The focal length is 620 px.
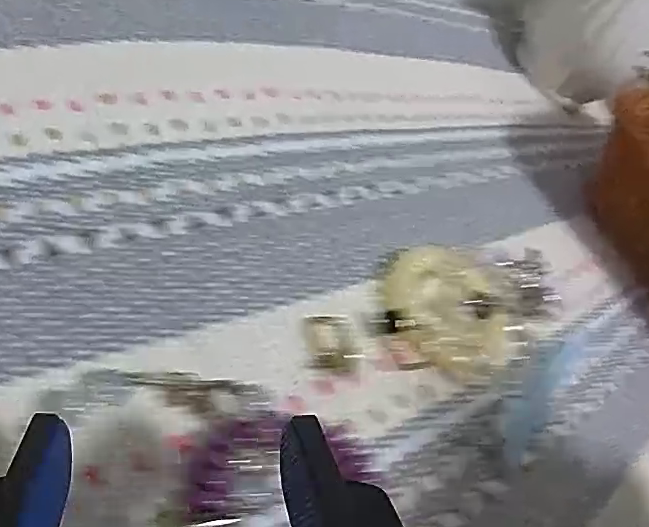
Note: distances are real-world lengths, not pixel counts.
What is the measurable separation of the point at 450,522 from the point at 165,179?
0.478 ft

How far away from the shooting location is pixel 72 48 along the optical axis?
20.8cm

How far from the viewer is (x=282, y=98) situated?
26.0 centimetres

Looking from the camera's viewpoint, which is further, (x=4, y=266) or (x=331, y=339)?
(x=331, y=339)

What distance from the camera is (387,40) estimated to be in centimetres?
34.4

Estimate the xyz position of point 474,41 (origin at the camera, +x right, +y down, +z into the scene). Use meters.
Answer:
(0.115, -0.158, 0.420)

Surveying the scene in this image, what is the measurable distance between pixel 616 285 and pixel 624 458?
0.376 feet

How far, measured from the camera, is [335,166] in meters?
0.25

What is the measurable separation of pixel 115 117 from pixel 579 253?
25.3 cm

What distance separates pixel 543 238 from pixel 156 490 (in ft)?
0.80

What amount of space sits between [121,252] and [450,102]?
236 mm

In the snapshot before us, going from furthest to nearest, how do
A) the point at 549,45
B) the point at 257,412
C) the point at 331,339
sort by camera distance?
the point at 549,45
the point at 331,339
the point at 257,412

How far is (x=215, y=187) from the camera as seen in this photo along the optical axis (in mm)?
212

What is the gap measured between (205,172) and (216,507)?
0.12 m

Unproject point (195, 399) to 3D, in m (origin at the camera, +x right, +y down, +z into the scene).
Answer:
(-0.034, 0.037, 0.161)

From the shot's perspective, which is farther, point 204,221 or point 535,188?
point 535,188

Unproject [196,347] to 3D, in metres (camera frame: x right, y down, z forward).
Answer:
(-0.036, 0.024, 0.171)

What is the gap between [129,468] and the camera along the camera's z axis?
140 millimetres

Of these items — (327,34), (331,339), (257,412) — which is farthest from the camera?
(327,34)

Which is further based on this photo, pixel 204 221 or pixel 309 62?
pixel 309 62

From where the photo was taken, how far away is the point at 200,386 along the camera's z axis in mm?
164

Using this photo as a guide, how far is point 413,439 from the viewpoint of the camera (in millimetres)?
191

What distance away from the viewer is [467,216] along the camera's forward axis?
0.28 meters
